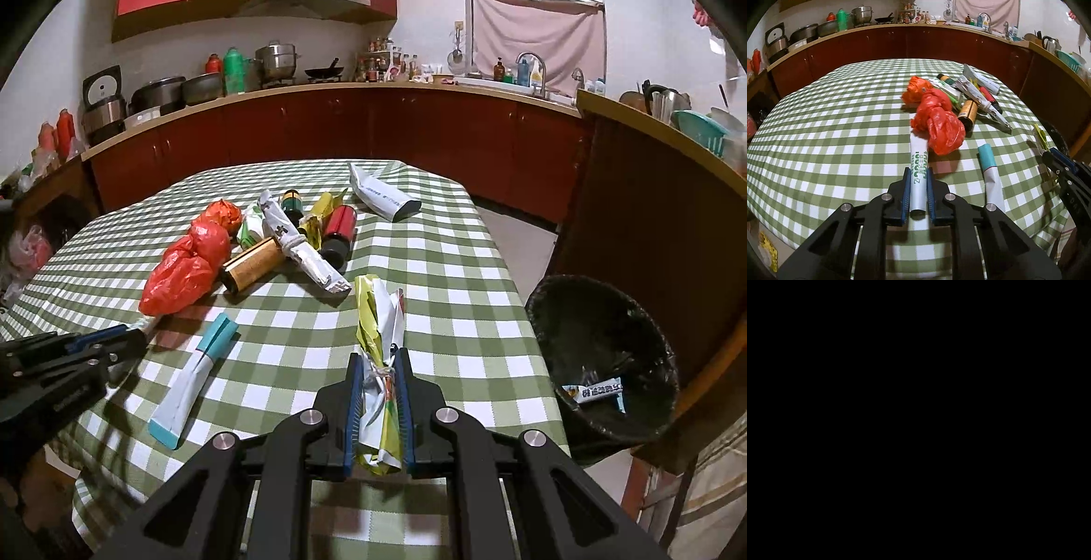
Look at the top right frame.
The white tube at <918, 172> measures 13 millimetres across.
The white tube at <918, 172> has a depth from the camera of 112 millimetres.
